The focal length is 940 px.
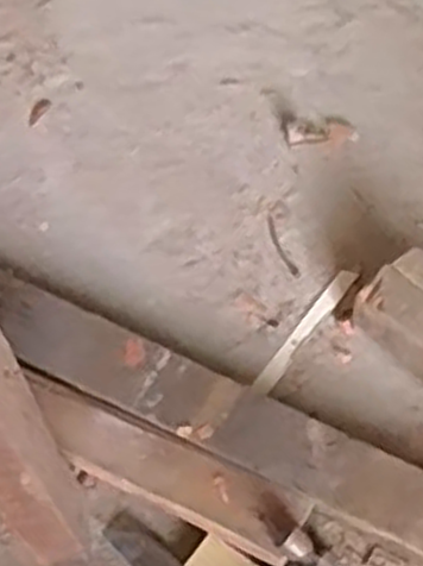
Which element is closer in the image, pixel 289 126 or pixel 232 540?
pixel 232 540

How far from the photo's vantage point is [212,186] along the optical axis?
93.5 centimetres

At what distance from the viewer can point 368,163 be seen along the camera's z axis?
934 mm

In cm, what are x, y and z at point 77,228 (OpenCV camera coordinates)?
(-12.5, -4.9, 91.7)

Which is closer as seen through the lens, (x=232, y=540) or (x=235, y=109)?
(x=232, y=540)

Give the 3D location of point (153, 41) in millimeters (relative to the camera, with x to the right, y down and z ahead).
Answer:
(-59, -251, 1040)

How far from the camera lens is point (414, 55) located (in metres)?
1.015

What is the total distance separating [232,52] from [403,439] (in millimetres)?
460

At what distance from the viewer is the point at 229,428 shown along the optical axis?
75.1 centimetres

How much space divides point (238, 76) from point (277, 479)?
46.2cm

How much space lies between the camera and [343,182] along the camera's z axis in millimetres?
926

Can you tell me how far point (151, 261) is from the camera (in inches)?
35.24

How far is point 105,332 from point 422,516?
30.3cm

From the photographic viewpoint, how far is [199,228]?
91.2 cm

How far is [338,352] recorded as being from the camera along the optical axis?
834 mm

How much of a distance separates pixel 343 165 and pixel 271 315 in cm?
18.1

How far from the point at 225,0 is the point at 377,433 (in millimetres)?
525

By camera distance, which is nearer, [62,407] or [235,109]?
[62,407]

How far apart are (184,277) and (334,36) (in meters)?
0.335

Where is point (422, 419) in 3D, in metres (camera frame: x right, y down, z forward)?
(0.181, 0.116, 0.794)

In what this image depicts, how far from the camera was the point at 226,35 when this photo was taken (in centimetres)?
104.1
